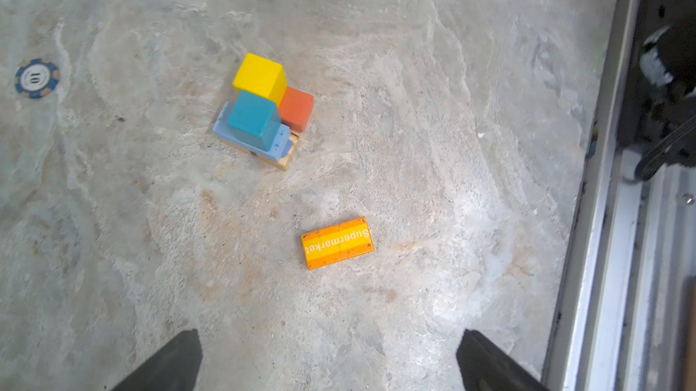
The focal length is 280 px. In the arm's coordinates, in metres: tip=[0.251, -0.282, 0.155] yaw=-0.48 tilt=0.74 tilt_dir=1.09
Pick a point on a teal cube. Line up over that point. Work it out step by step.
Teal cube: pixel (254, 122)
Where the gripper would land: (327, 299)
Offset right in the image ≈ -0.056 m
Offset up in the image ≈ 0.125 m
Image right, in the arm's axes = (cos(yaw), sin(yaw)) = (cos(-0.48), sin(-0.48)) = (0.887, -0.462)
Image up, in the arm's axes = (-sin(yaw), cos(yaw)) = (0.462, 0.887)
Move = offset right × image right + offset up × image up = -0.056 × (0.887, -0.462) + 0.125 × (0.462, 0.887) = (0.008, 0.137) m
Goal = tip + move = (0.251, -0.282) + (0.008, 0.137) = (0.259, -0.145) m
Distance to move = √(0.008² + 0.137²) = 0.137 m
Lined up to begin with (within 0.02 m)? 0.137 ≥ 0.02, so no
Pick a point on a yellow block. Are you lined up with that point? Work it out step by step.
Yellow block: pixel (333, 244)
Where the gripper would land: (327, 299)
Offset right in the image ≈ 0.005 m
Offset up in the image ≈ 0.042 m
Image right, in the arm's axes = (cos(yaw), sin(yaw)) = (cos(-0.48), sin(-0.48)) = (0.887, -0.462)
Image up, in the arm's axes = (-sin(yaw), cos(yaw)) = (0.462, 0.887)
Move = offset right × image right + offset up × image up = 0.005 × (0.887, -0.462) + 0.042 × (0.462, 0.887) = (0.024, 0.035) m
Goal = tip + move = (0.251, -0.282) + (0.024, 0.035) = (0.275, -0.247) m
Distance to move = √(0.024² + 0.035²) = 0.042 m
Lined up (within 0.02 m)? 0.042 ≥ 0.02, so no
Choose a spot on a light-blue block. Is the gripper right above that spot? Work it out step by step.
Light-blue block: pixel (281, 144)
Where the gripper would land: (327, 299)
Offset right in the image ≈ -0.040 m
Offset up in the image ≈ 0.120 m
Image right, in the arm's axes = (cos(yaw), sin(yaw)) = (cos(-0.48), sin(-0.48)) = (0.887, -0.462)
Image up, in the arm's axes = (-sin(yaw), cos(yaw)) = (0.462, 0.887)
Move = offset right × image right + offset up × image up = -0.040 × (0.887, -0.462) + 0.120 × (0.462, 0.887) = (0.020, 0.125) m
Goal = tip + move = (0.251, -0.282) + (0.020, 0.125) = (0.271, -0.157) m
Distance to move = √(0.020² + 0.125²) = 0.127 m
Lined up (within 0.02 m)? 0.127 ≥ 0.02, so no
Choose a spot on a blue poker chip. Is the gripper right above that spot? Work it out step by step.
Blue poker chip: pixel (39, 75)
Where the gripper would land: (327, 299)
Offset right in the image ≈ -0.286 m
Offset up in the image ≈ 0.199 m
Image right, in the arm's axes = (cos(yaw), sin(yaw)) = (cos(-0.48), sin(-0.48)) = (0.887, -0.462)
Image up, in the arm's axes = (-sin(yaw), cos(yaw)) = (0.462, 0.887)
Move = offset right × image right + offset up × image up = -0.286 × (0.887, -0.462) + 0.199 × (0.462, 0.887) = (-0.162, 0.309) m
Goal = tip + move = (0.251, -0.282) + (-0.162, 0.309) = (0.089, 0.027) m
Distance to move = √((-0.162)² + 0.309²) = 0.349 m
Lined up (within 0.02 m)? 0.349 ≥ 0.02, so no
